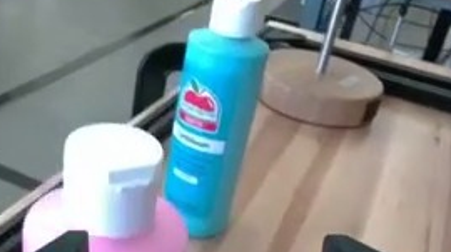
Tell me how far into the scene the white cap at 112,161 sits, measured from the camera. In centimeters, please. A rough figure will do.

About 14 cm.

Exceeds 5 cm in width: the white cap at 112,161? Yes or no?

No.

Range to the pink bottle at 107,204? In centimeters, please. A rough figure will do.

About 14 cm.

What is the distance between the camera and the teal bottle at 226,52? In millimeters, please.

About 310 mm.

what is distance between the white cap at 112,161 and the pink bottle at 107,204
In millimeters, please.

About 12 mm.

